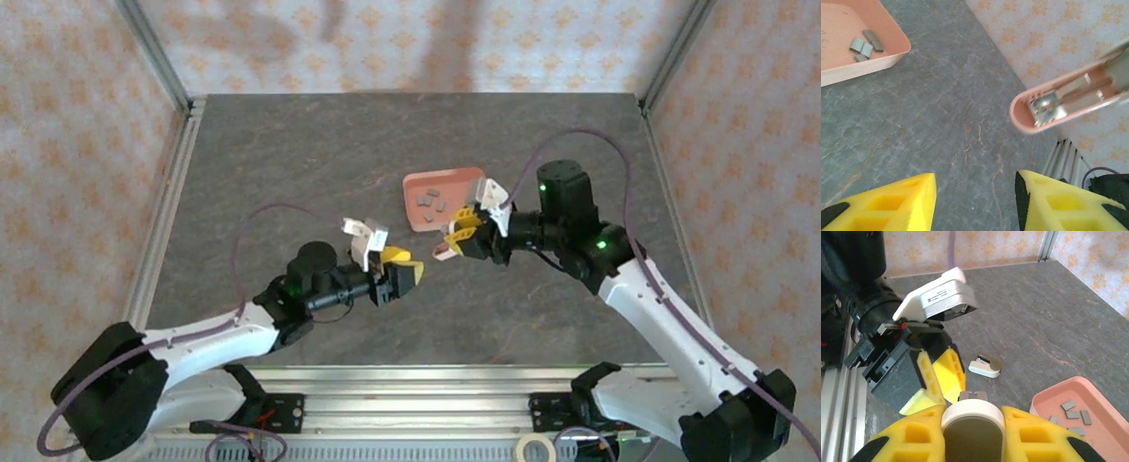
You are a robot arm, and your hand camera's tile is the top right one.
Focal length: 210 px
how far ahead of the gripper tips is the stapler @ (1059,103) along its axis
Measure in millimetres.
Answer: 32 millimetres.
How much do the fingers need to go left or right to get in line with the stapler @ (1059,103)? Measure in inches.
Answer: Roughly 1.8 inches to the right for the stapler @ (1059,103).
